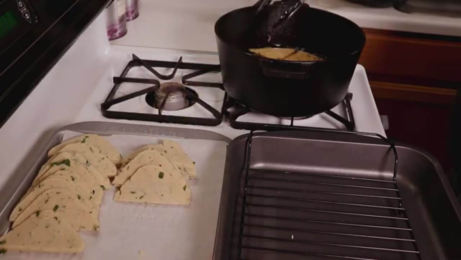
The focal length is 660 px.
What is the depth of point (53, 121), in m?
1.130
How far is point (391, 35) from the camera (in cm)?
160.1
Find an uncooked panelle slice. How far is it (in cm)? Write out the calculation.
Location: (60, 183)
Opposite edges: (16, 205), (88, 189)
Size in pixels = √((88 − 16)² + (205 − 189)²) = 74 px
Actual size ≈ 10.9 cm
Depth = focal length × actual size ÷ size in pixels = 660 × 10.9 ÷ 74 = 97.2 cm
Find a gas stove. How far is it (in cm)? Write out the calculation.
Location: (206, 96)
Opposite edges: (98, 85), (379, 117)
Size in pixels = √((379 − 98)² + (117 − 85)²) = 283 px
Actual size ≈ 52.6 cm
Depth = focal length × actual size ÷ size in pixels = 660 × 52.6 ÷ 283 = 122.7 cm
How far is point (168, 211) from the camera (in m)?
0.999
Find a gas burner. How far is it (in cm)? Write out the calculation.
Location: (165, 93)
Opposite edges: (109, 93), (224, 93)
Size in pixels = 224 − 109 = 115 px
Actual size ≈ 21.3 cm
Depth = focal length × actual size ÷ size in pixels = 660 × 21.3 ÷ 115 = 122.2 cm
